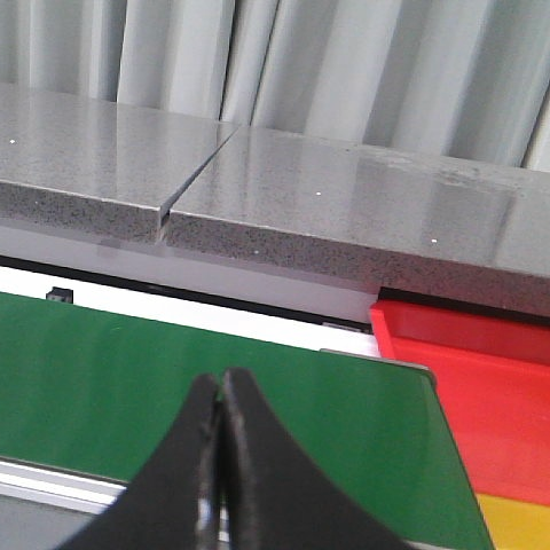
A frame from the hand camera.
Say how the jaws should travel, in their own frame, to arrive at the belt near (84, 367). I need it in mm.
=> left by 82 mm, down by 104 mm and forward by 191 mm
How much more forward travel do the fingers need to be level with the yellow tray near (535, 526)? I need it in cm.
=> 16.3 cm
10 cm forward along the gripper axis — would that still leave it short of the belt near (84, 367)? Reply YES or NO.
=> YES
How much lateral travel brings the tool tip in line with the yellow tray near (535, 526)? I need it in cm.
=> right by 18.4 cm
